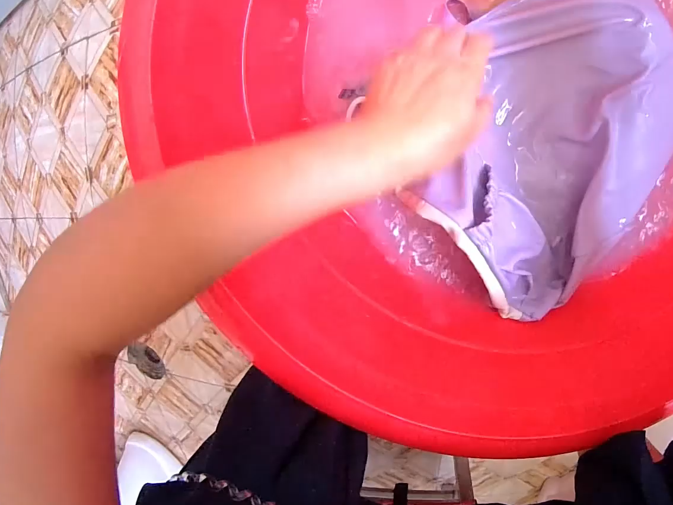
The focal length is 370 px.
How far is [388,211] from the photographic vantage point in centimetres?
37.6

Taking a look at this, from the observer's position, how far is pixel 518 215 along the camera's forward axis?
0.330 m

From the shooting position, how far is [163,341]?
0.608m

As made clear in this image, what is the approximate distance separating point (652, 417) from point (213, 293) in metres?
0.405

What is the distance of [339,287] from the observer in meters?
0.322

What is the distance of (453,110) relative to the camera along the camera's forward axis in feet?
0.670

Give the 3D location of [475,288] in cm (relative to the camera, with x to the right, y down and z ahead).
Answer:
(15.6, 4.1, 39.0)

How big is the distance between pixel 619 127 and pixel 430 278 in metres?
0.269

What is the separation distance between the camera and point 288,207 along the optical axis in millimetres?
205

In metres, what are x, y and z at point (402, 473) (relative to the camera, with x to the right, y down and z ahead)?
(0.106, 0.445, 0.629)

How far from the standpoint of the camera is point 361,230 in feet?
1.266

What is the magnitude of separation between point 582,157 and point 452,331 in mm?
234

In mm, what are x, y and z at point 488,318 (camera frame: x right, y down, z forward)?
(161, 72, 364)

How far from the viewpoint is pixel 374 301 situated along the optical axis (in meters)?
0.336

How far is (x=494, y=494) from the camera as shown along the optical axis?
62.5 centimetres

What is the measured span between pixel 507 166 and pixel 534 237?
80 mm
